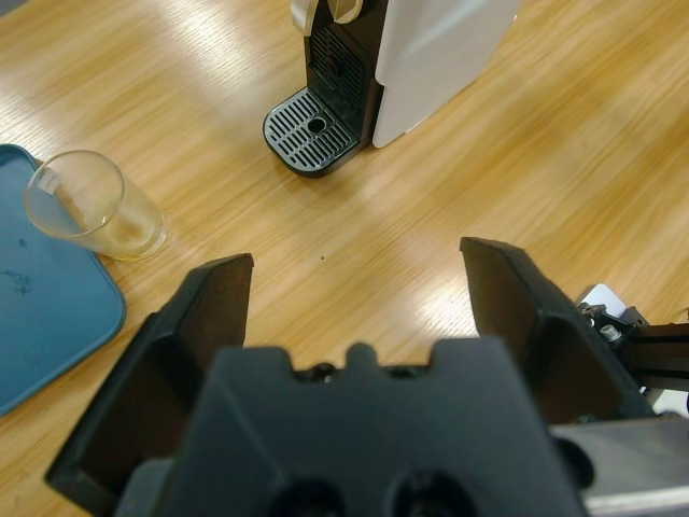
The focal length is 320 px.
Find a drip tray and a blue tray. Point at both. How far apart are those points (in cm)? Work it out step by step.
Drip tray: at (303, 129), depth ≈ 33.2 cm
Blue tray: at (60, 302), depth ≈ 29.8 cm
Offset in the image plane ≈ 28.6 cm
Depth offset = 33.2 - 29.8 = 3.4 cm
Distance = sqrt(offset in the image plane^2 + depth offset^2) = sqrt(28.6^2 + 3.4^2) = 28.8 cm
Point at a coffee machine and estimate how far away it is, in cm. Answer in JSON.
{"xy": [385, 59], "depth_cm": 23.3}
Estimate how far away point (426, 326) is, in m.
0.328
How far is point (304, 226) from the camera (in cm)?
33.6
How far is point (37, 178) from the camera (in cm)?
23.6
